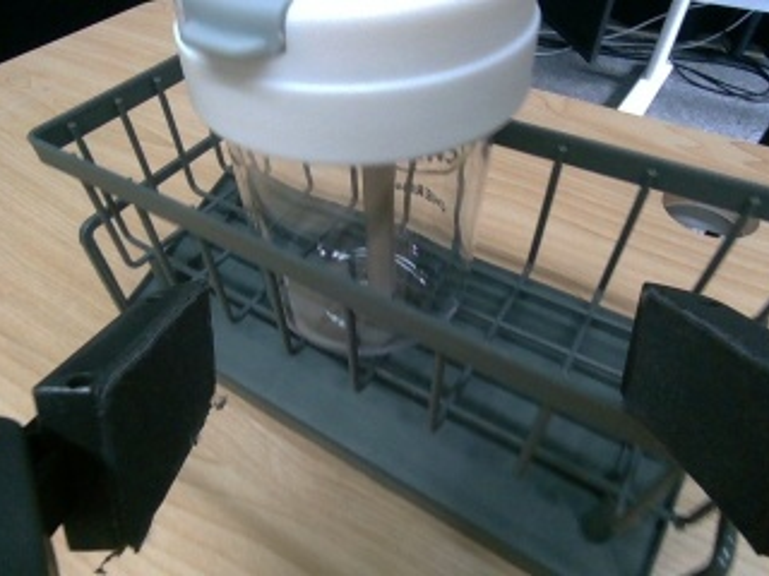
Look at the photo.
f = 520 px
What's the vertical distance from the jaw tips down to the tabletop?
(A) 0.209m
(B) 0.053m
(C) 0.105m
(C) 0.105m
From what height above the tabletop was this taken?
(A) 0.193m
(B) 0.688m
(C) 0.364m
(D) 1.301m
(A) 0.193m
